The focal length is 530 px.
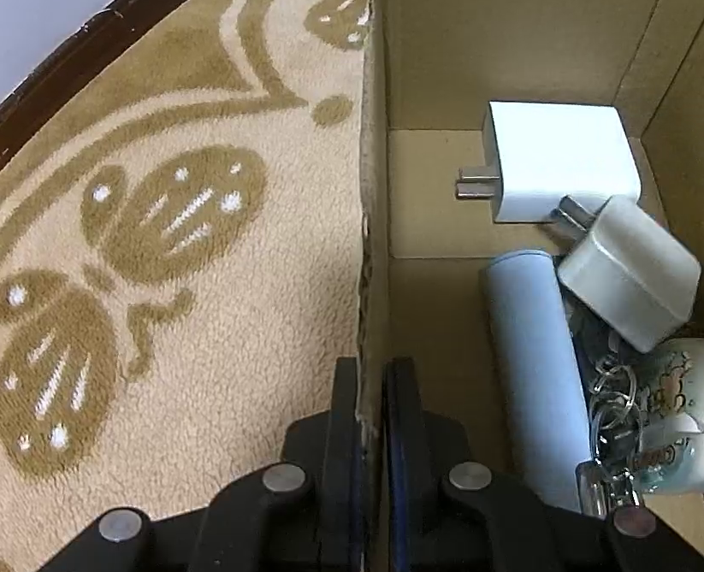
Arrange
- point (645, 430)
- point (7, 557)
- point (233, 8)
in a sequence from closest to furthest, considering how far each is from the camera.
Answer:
point (645, 430) → point (7, 557) → point (233, 8)

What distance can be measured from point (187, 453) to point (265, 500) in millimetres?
146

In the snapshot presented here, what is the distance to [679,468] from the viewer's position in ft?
0.454

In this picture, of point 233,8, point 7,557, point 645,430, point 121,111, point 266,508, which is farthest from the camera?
point 233,8

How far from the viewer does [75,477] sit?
20.5 cm

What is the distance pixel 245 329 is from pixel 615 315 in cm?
15.2

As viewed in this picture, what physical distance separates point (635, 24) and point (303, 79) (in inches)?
7.46

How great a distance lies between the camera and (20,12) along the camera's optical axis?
78.8 cm

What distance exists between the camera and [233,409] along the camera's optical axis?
0.213 metres

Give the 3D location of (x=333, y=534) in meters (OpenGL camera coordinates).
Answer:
(-0.003, -0.038, -0.074)

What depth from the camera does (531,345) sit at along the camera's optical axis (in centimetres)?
17.8

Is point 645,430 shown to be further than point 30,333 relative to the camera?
No

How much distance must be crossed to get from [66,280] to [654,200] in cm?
30.1

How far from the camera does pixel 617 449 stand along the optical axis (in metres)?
0.162

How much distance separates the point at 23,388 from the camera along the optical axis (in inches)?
8.99

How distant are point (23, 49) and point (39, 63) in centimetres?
5.7

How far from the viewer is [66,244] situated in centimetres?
26.3

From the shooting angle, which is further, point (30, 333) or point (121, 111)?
point (121, 111)

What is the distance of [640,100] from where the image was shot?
0.208 m

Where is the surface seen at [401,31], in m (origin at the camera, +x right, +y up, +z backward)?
(0.019, 0.098, -0.187)

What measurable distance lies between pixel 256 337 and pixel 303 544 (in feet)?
0.514

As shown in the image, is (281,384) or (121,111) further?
(121,111)

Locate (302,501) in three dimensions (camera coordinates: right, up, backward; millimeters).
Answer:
(-8, -34, -79)
